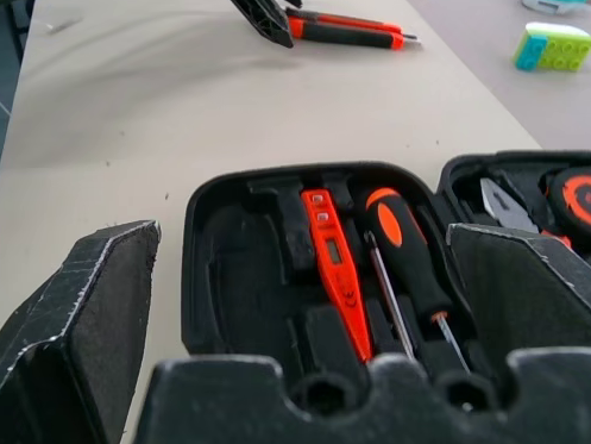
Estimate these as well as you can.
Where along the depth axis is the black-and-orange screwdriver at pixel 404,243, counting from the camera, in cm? 25.1 cm.
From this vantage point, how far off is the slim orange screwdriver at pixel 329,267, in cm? 23.9 cm.
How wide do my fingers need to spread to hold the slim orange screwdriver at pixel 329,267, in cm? 1.8 cm.
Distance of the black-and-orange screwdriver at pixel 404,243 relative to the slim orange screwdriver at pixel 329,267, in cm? 4.4 cm.
